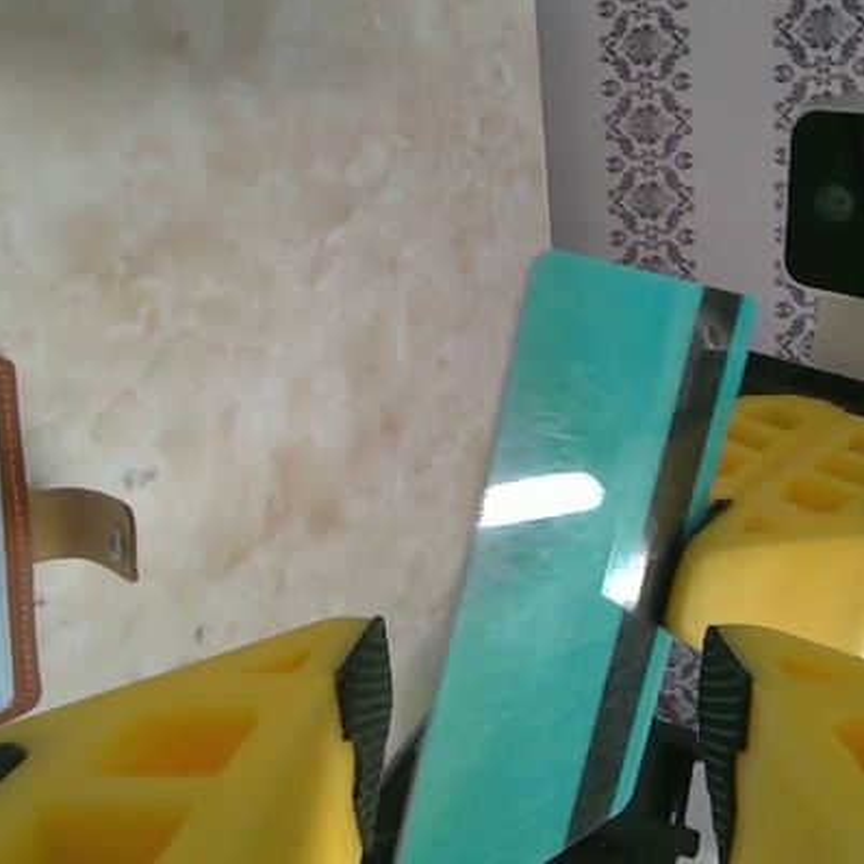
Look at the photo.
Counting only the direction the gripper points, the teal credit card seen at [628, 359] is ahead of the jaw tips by 0.9 in.
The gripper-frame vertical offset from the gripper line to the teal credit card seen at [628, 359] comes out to 1.0 in up.
